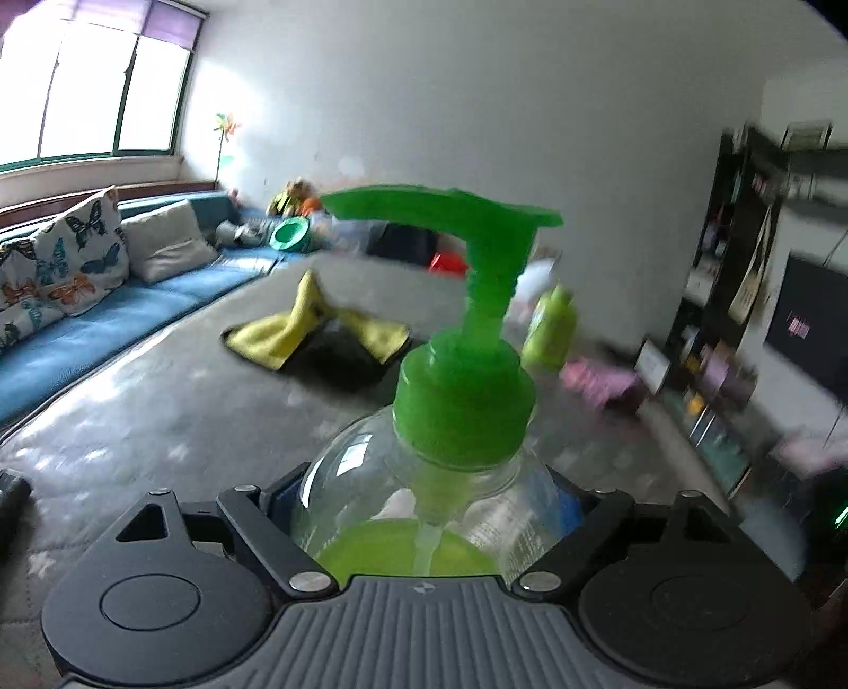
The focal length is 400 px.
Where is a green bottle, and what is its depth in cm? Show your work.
Location: (551, 328)
Endpoints: (540, 364), (565, 289)
Size in pixels = sqrt((565 - 540)**2 + (364 - 289)**2) = 79 px
Real size ~ 11.3 cm
Distance = focal length * real size / size in pixels = 400 * 11.3 / 79 = 57.2 cm
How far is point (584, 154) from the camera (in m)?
2.252
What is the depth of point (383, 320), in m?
0.597
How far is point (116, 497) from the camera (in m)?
0.194
